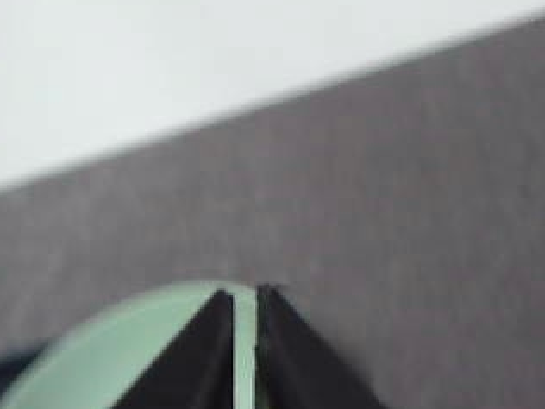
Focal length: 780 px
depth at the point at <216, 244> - 51.8cm
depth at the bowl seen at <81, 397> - 37.6cm
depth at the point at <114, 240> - 57.7cm
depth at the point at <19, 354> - 47.0cm
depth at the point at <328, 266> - 45.0cm
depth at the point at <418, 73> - 65.0cm
